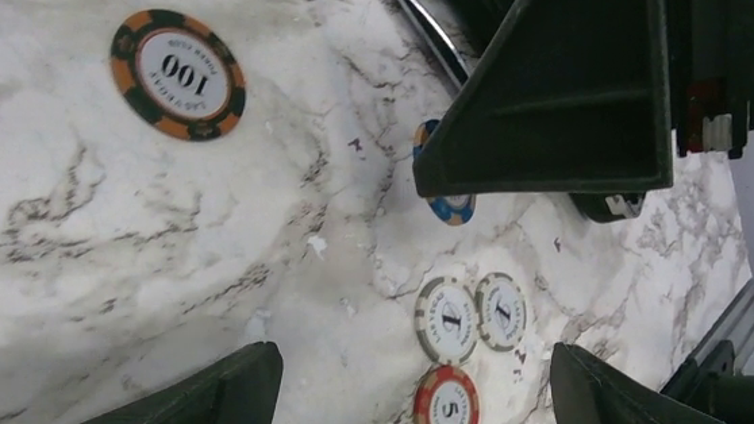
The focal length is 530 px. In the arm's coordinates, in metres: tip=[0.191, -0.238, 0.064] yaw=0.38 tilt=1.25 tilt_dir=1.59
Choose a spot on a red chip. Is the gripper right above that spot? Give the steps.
Red chip: pixel (446, 401)
Going straight down, the gripper lands at: (306, 366)
Error right in the picture ≈ 0.070 m
Error up in the picture ≈ -0.011 m
Picture right, in the arm's axes = (cos(yaw), sin(yaw)) = (cos(0.38), sin(0.38)) = (0.929, 0.371)
Picture up, in the arm's axes = (-sin(yaw), cos(yaw)) = (-0.371, 0.929)
Move = error right * picture right + error up * picture up = 0.070 * (0.929, 0.371) + (-0.011) * (-0.371, 0.929) = (0.069, 0.016) m
Target = tip + move = (0.191, -0.238) + (0.069, 0.016) = (0.260, -0.222) m
Distance to move = sqrt(0.069^2 + 0.016^2) = 0.071 m
Lined up (within 0.02 m)? 0.071 >= 0.02, so no
